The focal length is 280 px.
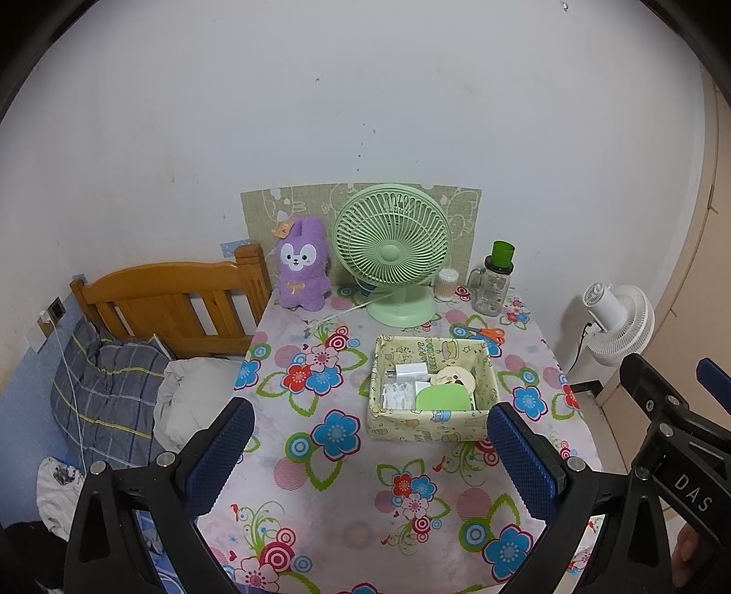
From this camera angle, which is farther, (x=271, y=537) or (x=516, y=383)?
(x=516, y=383)

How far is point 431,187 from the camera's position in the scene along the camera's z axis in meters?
0.609

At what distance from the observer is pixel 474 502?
34.2 cm

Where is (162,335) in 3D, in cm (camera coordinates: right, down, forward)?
(-78.1, 5.9, 85.4)

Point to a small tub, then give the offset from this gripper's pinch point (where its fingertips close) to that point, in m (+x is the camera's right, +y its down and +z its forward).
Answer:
(447, 284), offset (0.199, -0.123, 0.562)

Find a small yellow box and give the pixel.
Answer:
(430, 432)

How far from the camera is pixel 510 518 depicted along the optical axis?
0.311m

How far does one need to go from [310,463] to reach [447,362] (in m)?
0.300

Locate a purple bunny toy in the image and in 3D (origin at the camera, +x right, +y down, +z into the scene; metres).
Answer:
(304, 265), at (-0.150, -0.125, 0.636)

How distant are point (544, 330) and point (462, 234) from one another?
0.548 m

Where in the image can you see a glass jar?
(494, 286)

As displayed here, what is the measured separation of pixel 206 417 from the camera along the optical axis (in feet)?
1.695

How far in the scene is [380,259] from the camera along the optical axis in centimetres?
49.5

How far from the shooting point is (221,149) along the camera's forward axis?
1.688 ft

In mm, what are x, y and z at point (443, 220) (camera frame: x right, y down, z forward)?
(128, -170, 447)

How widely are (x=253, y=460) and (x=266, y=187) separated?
23.24 inches

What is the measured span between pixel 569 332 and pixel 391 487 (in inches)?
38.55

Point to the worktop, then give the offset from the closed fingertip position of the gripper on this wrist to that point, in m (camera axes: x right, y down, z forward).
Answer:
[320, 503], offset (-0.072, 0.241, 0.223)

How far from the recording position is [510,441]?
86mm

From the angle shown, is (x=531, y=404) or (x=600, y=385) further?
(x=600, y=385)

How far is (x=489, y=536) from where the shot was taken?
0.295 meters

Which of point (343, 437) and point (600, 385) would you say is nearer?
point (343, 437)

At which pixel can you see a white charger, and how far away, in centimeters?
(411, 371), 48.1 centimeters
